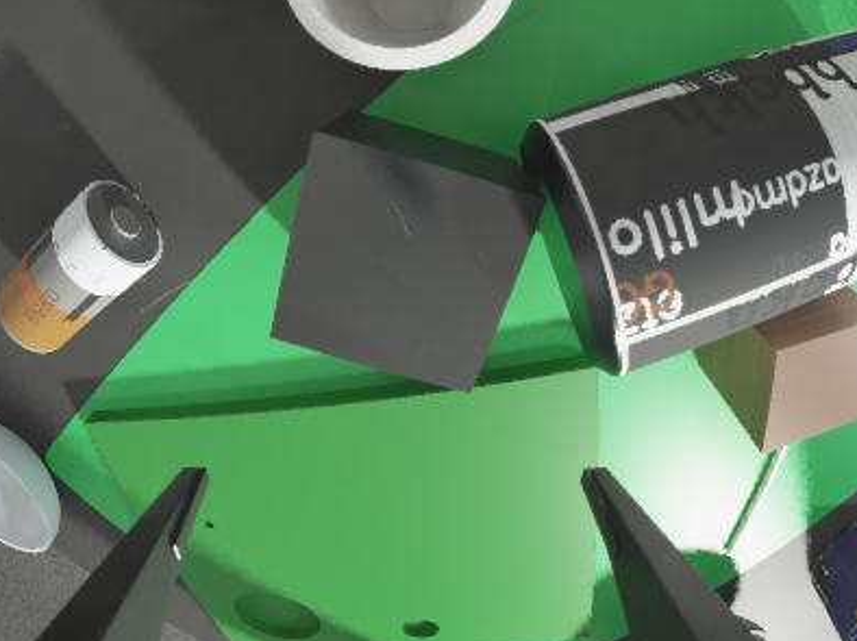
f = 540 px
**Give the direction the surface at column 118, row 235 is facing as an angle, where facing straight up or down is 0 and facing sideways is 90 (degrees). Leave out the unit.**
84

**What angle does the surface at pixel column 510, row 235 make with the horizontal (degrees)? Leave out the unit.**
0

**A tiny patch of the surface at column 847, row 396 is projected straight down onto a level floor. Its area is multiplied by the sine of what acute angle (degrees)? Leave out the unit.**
90

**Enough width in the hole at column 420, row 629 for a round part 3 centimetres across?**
No.

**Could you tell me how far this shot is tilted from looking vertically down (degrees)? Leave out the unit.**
27

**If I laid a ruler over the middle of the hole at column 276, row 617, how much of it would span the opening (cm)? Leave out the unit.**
5

